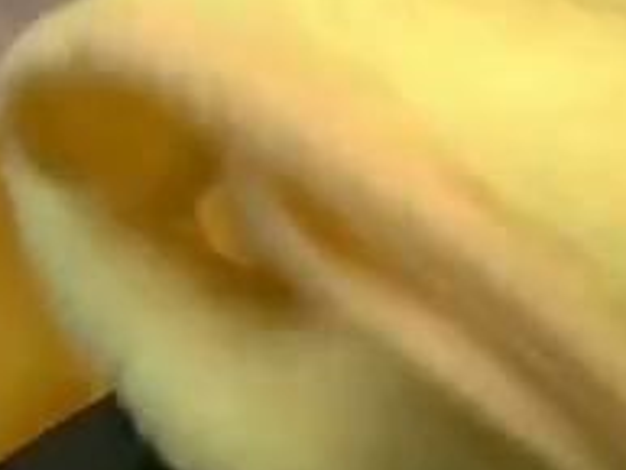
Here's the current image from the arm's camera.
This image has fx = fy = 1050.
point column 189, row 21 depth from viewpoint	7 centimeters
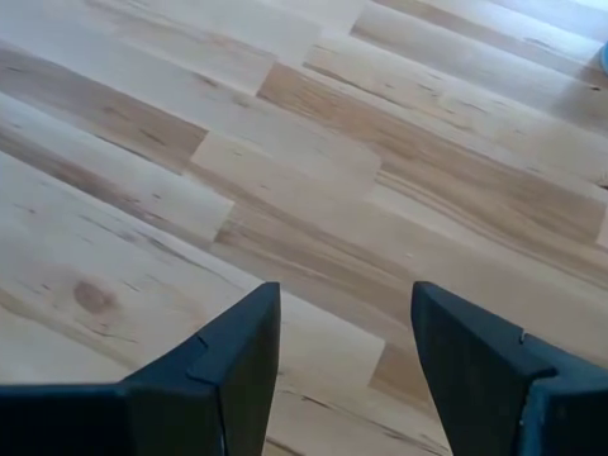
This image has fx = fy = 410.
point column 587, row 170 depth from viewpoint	32 centimeters
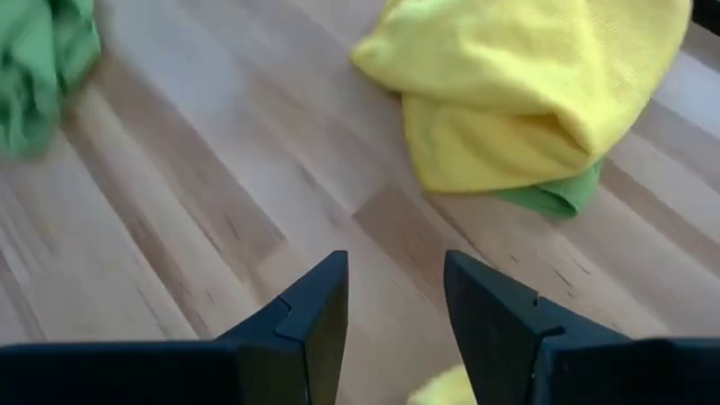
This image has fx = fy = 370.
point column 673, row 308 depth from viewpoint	22 centimeters
